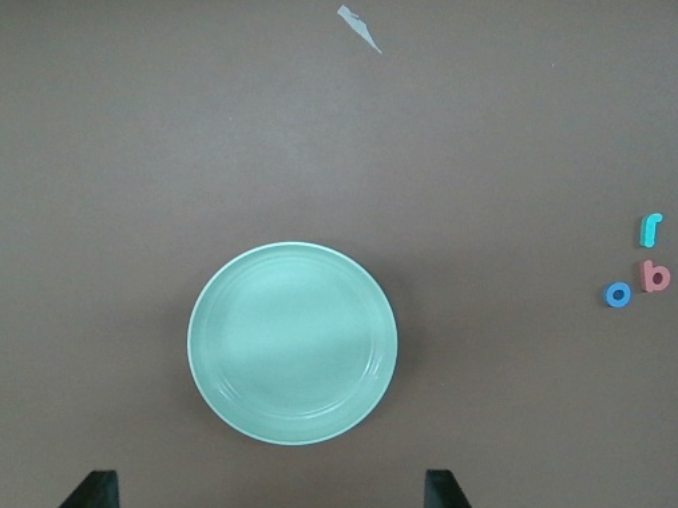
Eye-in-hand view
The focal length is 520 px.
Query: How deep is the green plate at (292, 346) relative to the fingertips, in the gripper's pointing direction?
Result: 34.5 cm
